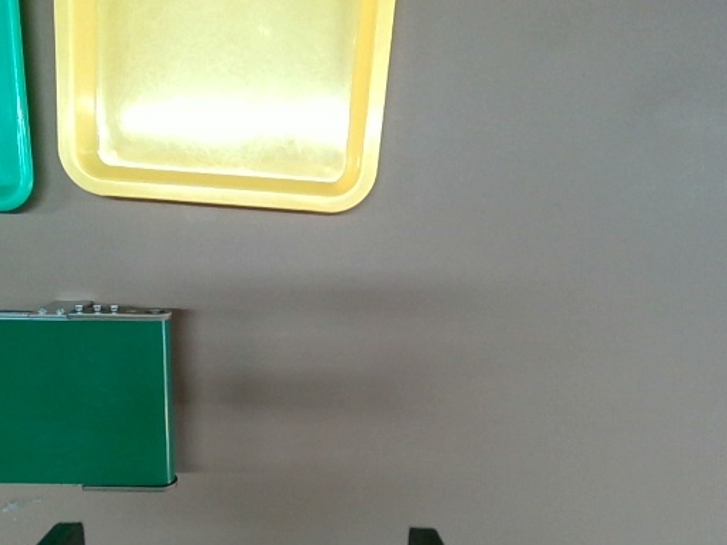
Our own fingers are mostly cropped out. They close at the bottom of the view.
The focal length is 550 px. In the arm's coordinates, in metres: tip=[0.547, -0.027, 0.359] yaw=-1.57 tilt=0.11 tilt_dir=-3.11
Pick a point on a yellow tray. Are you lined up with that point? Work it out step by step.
Yellow tray: pixel (196, 100)
Going straight down, the gripper lands at: (270, 318)
Gap right in the image: about -0.061 m
Gap up in the image: about 0.191 m
Image right, in the arm's axes = (cos(yaw), sin(yaw)) = (cos(-1.57), sin(-1.57)) = (0.001, -1.000)
Image up, in the arm's axes = (-sin(yaw), cos(yaw)) = (1.000, 0.001)
Move = gap right * image right + gap up * image up = -0.061 * (0.001, -1.000) + 0.191 * (1.000, 0.001) = (0.191, 0.061) m
Goal = tip + move = (0.547, -0.027) + (0.191, 0.061) = (0.738, 0.034) m
Length of the move = sqrt(0.191^2 + 0.061^2) = 0.201 m
Lined up (within 0.02 m)? 0.201 >= 0.02, so no
